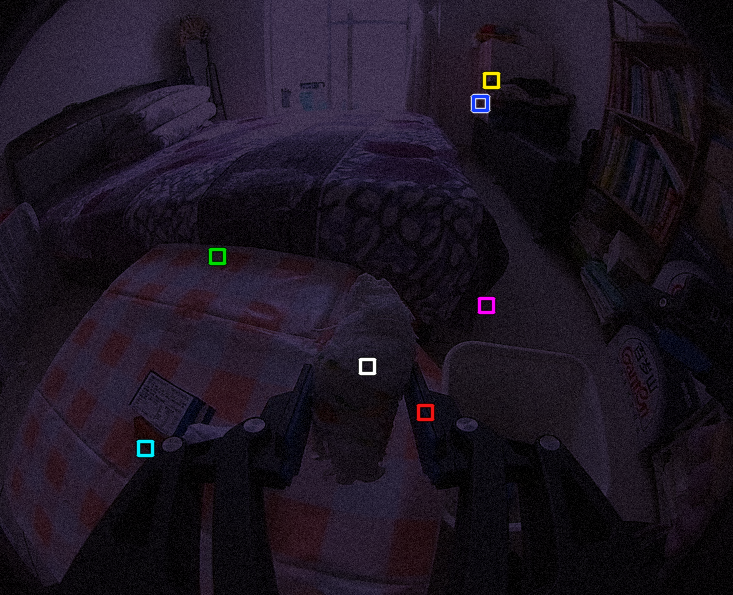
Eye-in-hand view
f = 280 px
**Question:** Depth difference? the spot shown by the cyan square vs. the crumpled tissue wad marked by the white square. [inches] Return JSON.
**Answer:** {"result_in": 4.4}

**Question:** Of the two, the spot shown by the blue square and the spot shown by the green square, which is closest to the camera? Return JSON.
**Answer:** {"result": "spot shown by the green square"}

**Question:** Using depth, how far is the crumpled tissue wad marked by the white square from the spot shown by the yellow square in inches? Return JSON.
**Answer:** {"result_in": 76.5}

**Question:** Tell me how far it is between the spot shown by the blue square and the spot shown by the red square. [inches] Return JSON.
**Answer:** {"result_in": 85.0}

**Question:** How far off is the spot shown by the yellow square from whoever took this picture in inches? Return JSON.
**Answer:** {"result_in": 46.8}

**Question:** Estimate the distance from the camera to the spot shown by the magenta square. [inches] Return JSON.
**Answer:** {"result_in": 29.2}

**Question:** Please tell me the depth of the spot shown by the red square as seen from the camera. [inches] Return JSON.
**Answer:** {"result_in": 3.3}

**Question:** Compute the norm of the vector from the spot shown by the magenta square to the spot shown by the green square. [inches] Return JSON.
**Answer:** {"result_in": 26.8}

